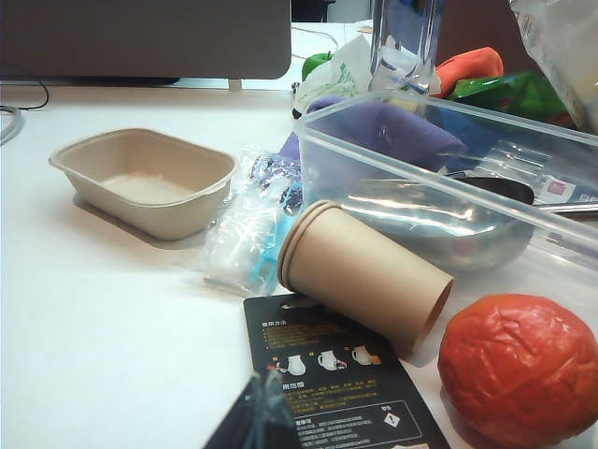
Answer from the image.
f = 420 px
What's the depth of the point at (64, 161) in this frame? (in centimeters)
40.9 cm

Is the point at (184, 420) more distant from the camera than 9.6 cm? Reply YES or NO.
YES

Seen from the camera, which is farther off, the point at (60, 417) or the point at (110, 47)?
the point at (110, 47)

